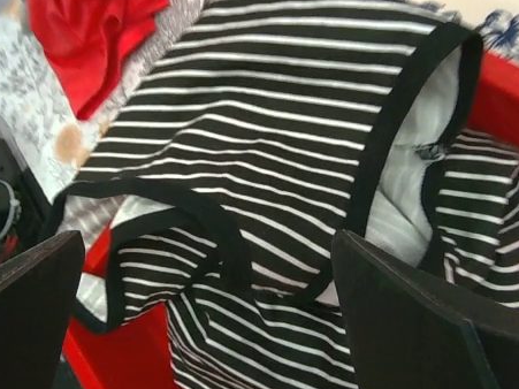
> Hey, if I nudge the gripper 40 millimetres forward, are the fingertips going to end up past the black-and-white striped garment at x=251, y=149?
Nope.
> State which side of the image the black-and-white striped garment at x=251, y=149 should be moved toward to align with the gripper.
Left.
